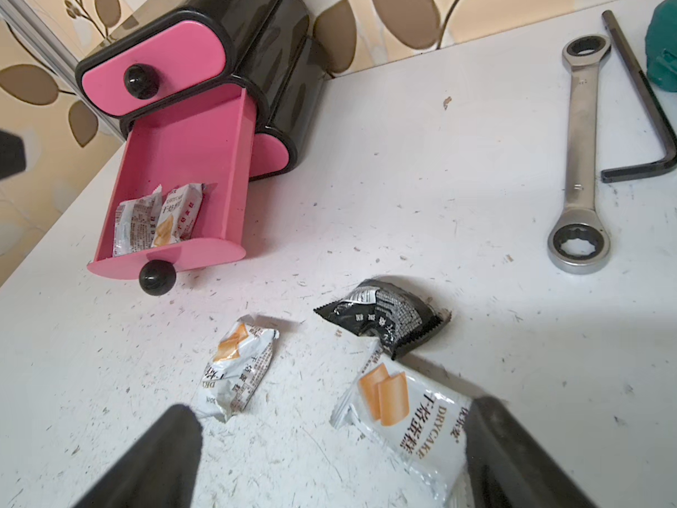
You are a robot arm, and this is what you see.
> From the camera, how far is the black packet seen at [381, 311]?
Somewhere near 24.6 centimetres.
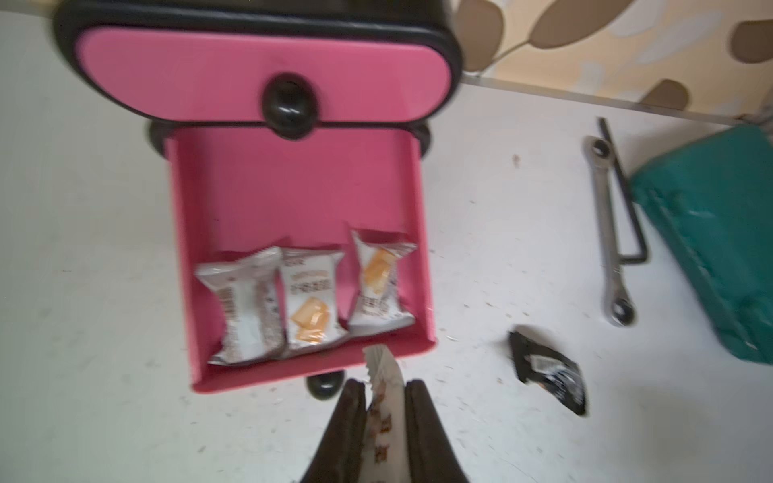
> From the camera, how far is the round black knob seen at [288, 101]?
Somewhere near 13.3 centimetres.
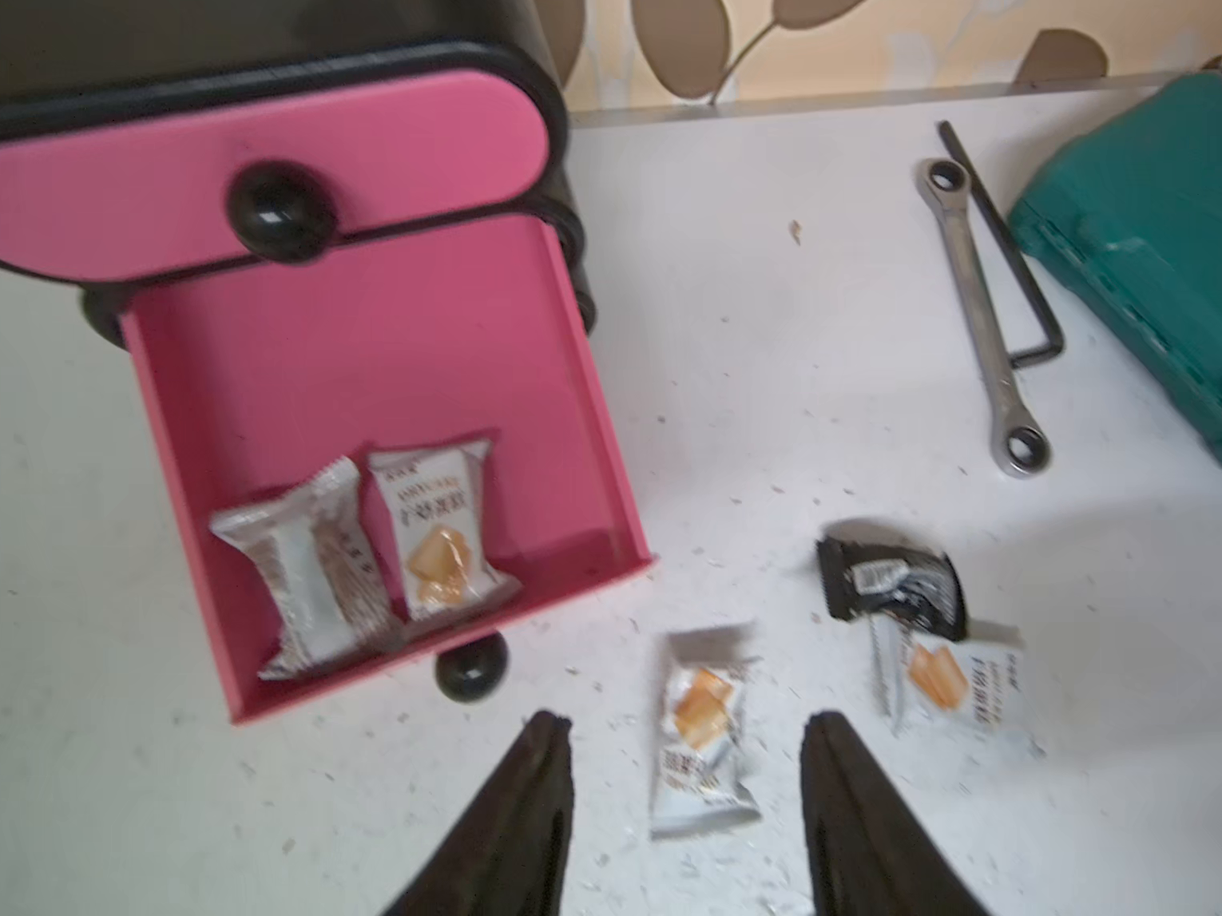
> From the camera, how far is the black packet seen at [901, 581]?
Somewhere near 27.3 centimetres.
